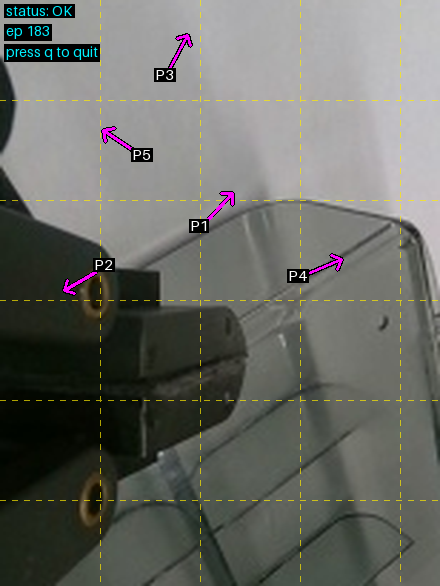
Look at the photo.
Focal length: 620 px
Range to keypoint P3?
5.6 in
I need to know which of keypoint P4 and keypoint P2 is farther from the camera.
Keypoint P4
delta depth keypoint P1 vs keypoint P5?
0.9 in
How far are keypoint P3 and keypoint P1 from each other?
1.6 in
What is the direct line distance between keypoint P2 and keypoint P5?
3.2 in
